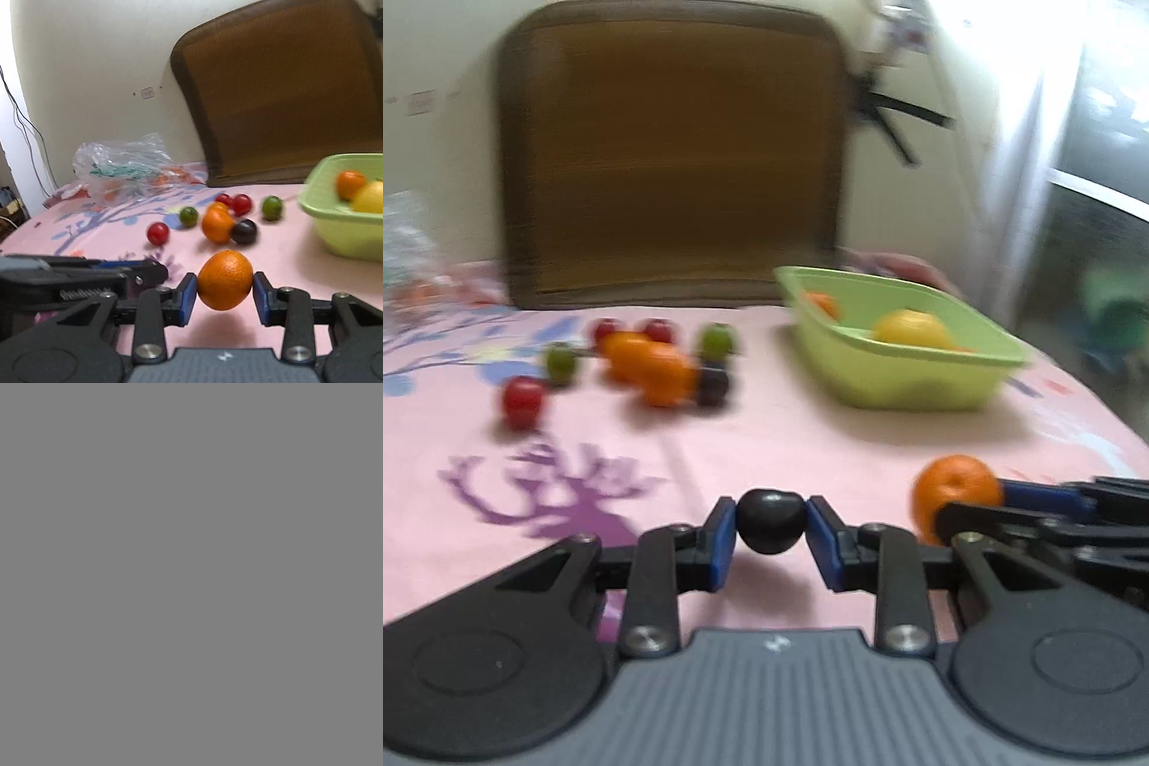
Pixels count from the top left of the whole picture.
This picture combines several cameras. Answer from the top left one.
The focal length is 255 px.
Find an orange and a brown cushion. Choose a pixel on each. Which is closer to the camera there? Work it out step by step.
Orange: pixel (225, 280), depth ≈ 13.6 cm
Brown cushion: pixel (284, 99), depth ≈ 40.5 cm
Depths: 13.6 < 40.5
Closer to the camera: orange
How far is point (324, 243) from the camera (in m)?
0.224
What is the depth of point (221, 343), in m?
0.166
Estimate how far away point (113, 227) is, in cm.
40.0
